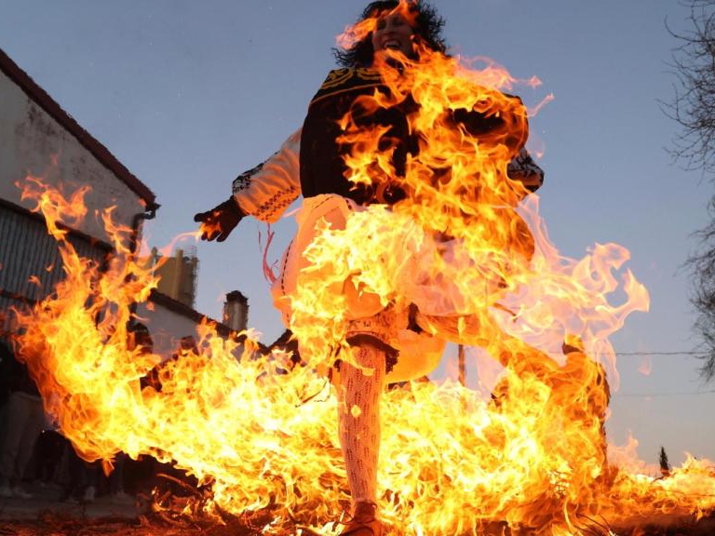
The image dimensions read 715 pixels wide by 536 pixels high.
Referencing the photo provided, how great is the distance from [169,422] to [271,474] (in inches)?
27.4

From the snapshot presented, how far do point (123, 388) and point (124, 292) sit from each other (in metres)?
0.88

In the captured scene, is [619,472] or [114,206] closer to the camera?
[619,472]

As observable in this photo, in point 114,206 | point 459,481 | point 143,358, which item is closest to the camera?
point 459,481

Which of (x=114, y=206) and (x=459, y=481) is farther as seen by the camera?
(x=114, y=206)

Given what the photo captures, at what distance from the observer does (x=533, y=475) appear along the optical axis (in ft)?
10.7

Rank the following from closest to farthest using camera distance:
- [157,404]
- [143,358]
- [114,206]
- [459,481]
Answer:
[459,481]
[157,404]
[143,358]
[114,206]

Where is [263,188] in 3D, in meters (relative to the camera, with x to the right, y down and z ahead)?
(-0.55, -0.47, 4.09)

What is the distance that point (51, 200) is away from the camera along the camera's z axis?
11846mm

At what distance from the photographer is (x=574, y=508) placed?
329 centimetres

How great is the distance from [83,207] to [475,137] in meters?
9.75

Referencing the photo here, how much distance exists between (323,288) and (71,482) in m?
5.45

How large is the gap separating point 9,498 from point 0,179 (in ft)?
19.2

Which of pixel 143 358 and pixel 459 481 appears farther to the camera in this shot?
pixel 143 358

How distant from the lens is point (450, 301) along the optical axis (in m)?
3.43

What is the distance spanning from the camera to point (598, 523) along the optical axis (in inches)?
124

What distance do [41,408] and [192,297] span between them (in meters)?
16.3

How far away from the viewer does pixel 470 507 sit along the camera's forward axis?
3.19 m

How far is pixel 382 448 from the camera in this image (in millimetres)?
3651

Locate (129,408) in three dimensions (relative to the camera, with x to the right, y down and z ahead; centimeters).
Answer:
(-127, 79, 388)

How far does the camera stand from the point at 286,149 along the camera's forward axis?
4.14 meters

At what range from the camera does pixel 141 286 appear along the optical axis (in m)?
5.10

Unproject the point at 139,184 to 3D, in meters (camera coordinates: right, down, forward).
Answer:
(-4.22, -1.61, 13.44)
